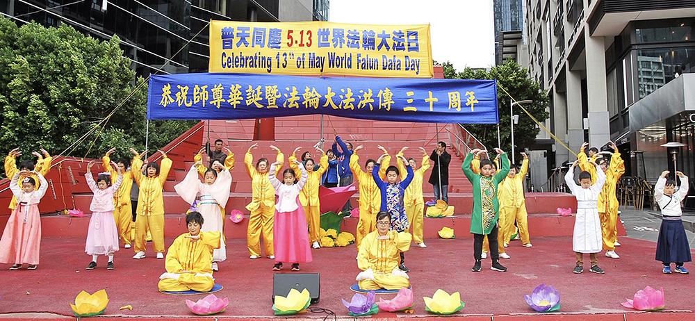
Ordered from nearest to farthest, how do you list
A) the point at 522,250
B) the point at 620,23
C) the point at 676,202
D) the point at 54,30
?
1. the point at 676,202
2. the point at 522,250
3. the point at 54,30
4. the point at 620,23

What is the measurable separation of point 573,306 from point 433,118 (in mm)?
4174

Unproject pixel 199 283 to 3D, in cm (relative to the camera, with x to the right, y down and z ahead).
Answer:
(-157, 131, 503)

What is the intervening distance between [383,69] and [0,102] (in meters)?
11.3

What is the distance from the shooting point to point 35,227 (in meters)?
6.71

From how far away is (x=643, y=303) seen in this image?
4.19 meters

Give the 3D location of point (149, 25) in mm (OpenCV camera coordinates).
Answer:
(-11186, -7647, 26719)

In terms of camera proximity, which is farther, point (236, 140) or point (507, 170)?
point (236, 140)

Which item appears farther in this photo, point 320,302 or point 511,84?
point 511,84

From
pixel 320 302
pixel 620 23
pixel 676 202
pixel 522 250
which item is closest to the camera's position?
pixel 320 302

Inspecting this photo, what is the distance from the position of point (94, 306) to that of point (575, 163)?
6470 millimetres

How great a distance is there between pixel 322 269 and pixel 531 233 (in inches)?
215

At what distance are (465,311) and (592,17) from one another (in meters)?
18.8

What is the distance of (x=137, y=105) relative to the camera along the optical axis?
17625 mm

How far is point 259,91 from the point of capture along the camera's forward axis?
26.0 ft

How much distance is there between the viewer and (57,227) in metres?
9.66

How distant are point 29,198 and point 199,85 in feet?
9.84

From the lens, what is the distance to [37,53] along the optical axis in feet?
45.7

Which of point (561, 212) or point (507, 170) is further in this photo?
point (561, 212)

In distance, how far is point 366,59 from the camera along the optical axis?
898 centimetres

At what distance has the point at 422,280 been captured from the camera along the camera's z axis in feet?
18.9

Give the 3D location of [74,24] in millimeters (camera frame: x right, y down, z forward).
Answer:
(-12540, -6230, 21656)

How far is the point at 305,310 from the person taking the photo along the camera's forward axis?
13.9 ft
